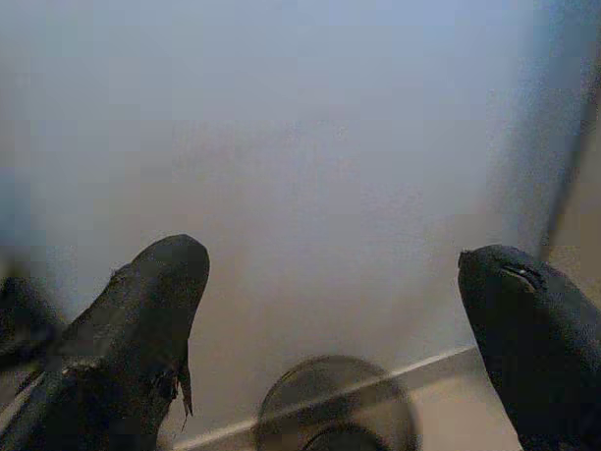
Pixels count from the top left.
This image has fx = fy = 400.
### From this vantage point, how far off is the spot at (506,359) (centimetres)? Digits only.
7.9

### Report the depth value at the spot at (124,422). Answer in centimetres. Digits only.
6.3

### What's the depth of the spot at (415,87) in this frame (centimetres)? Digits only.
47.4

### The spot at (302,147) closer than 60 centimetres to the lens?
Yes.

